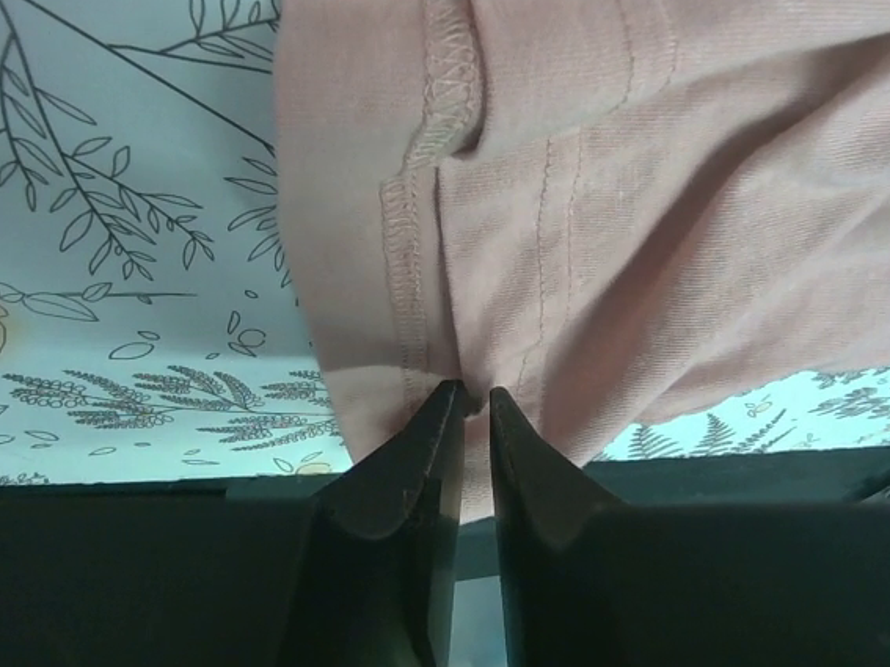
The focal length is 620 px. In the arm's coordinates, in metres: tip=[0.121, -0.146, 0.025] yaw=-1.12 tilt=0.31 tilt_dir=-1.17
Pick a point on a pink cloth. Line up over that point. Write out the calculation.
Pink cloth: at (620, 181)
Going straight down, the gripper lands at: (469, 390)
Offset right in the image: about 0.032 m
Offset up in the image: about 0.052 m
Image right, in the arm's axes = (cos(yaw), sin(yaw)) = (cos(-1.12), sin(-1.12)) = (0.436, -0.900)
Image up, in the arm's axes = (-sin(yaw), cos(yaw)) = (0.900, 0.436)
Move = offset right * image right + offset up * image up = 0.032 * (0.436, -0.900) + 0.052 * (0.900, 0.436) = (0.061, -0.006) m
Target = tip + move = (0.121, -0.146) + (0.061, -0.006) = (0.182, -0.152) m
Length of the move = sqrt(0.061^2 + (-0.006)^2) = 0.061 m
Lined up already (within 0.02 m)? 0.061 >= 0.02, so no
